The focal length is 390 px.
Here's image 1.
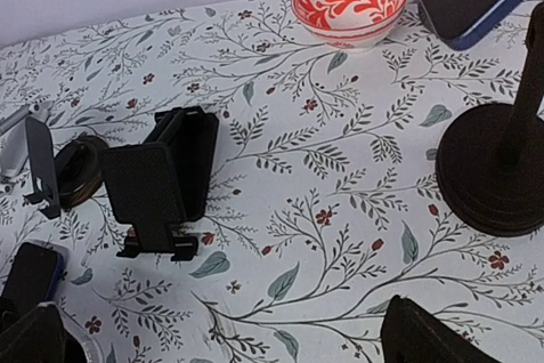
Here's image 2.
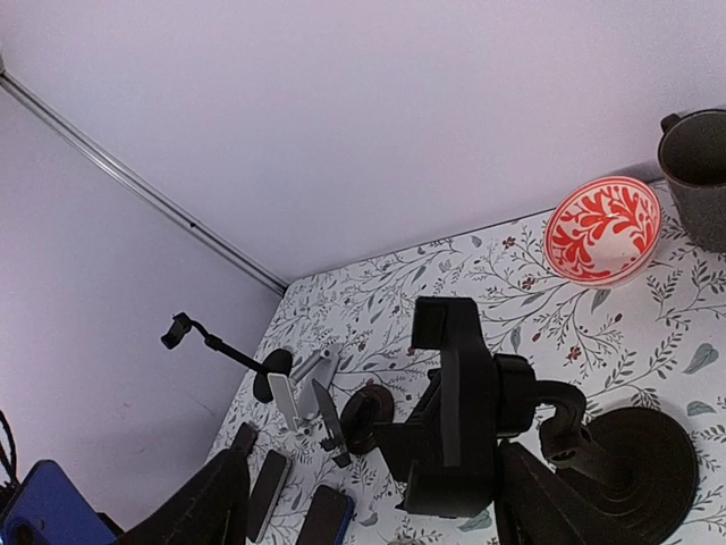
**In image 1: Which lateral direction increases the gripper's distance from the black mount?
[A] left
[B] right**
B

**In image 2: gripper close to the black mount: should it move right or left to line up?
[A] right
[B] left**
A

